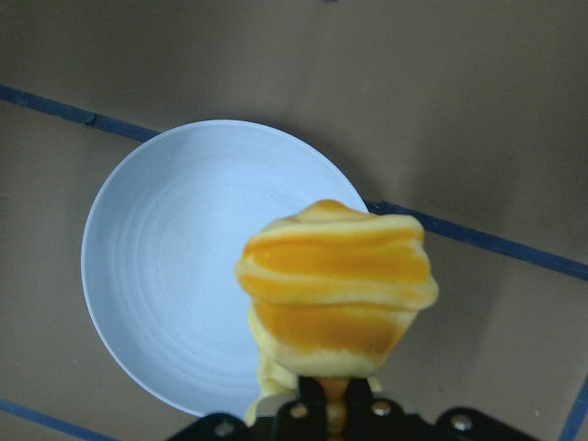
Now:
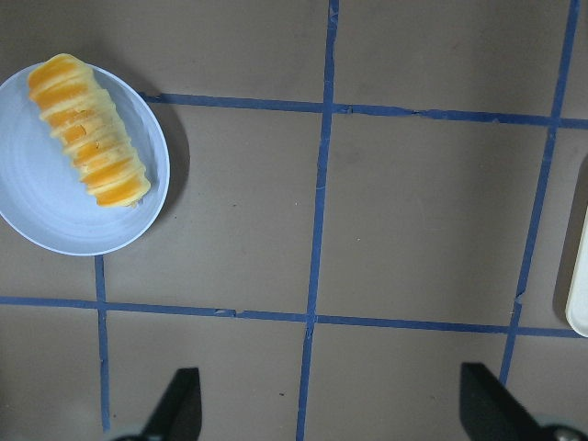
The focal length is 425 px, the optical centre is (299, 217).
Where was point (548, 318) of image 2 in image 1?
out of view
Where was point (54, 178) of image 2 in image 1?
[182, 280]
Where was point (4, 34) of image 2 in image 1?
[174, 57]
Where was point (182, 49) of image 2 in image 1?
[439, 146]
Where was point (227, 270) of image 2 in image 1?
out of view
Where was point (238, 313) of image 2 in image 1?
out of view
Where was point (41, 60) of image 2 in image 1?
[218, 108]
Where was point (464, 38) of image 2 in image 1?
out of view
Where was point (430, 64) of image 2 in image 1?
out of view
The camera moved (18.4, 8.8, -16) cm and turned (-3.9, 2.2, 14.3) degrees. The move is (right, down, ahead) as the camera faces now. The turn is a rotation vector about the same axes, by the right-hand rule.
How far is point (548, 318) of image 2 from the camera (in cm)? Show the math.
Same point in image 1: out of view, so can't triangulate
Depth by eye ~ 49.7 cm
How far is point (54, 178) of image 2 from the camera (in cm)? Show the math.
Same point in image 1: (182, 280)
Lens distortion: small
Without the rotation = (182, 280) rotated by (3.9, -2.2, -14.3) degrees = (181, 280)
Shift in x = 181 - 54 = 127 px
Pixels from centre = 181 - 299 = -118 px
Depth = (focal length * move right - pixels from centre * move ahead) / shift = (425 * 18.4 - (-118) * (-16)) / 127 = (7820 - 1888) / 127 = 5932 / 127 = 46.7 cm
